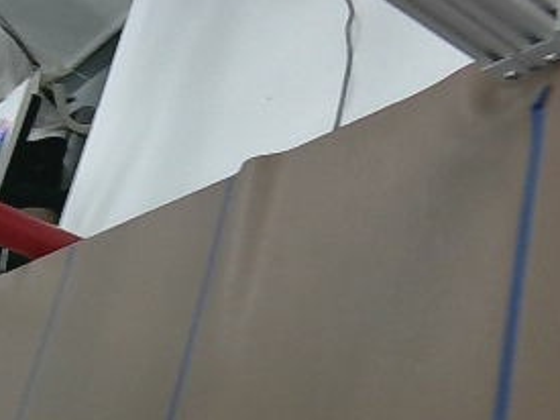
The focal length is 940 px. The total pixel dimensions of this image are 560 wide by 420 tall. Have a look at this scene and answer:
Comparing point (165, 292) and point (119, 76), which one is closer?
point (165, 292)

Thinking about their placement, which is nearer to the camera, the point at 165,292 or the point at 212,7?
the point at 165,292

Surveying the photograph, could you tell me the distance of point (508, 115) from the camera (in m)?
0.663

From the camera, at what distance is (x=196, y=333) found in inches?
35.43

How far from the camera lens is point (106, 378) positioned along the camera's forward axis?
102.8cm

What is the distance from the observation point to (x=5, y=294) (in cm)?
145.9

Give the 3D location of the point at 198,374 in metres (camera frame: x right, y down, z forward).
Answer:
(-0.076, 0.152, 0.865)

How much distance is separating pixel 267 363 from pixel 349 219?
0.453 ft

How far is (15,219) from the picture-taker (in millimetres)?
1480

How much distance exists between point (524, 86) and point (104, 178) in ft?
3.459

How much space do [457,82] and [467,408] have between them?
260 millimetres

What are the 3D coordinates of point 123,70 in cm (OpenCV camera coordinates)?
(-29.6, -26.3, 177.0)

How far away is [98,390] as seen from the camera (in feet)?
3.383

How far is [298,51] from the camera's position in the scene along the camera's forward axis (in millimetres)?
1212

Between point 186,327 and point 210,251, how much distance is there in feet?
0.262

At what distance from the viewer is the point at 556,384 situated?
21.15 inches

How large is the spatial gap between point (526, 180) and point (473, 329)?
0.339 feet

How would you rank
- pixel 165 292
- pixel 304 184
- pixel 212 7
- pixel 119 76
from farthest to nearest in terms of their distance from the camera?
pixel 119 76, pixel 212 7, pixel 165 292, pixel 304 184

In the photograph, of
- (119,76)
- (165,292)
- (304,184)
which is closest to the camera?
(304,184)

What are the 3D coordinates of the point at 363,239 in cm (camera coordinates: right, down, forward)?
(6.5, 2.3, 74.3)

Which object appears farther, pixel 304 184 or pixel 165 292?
pixel 165 292

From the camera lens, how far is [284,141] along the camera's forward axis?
45.01 inches

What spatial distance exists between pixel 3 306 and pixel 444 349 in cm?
98.8
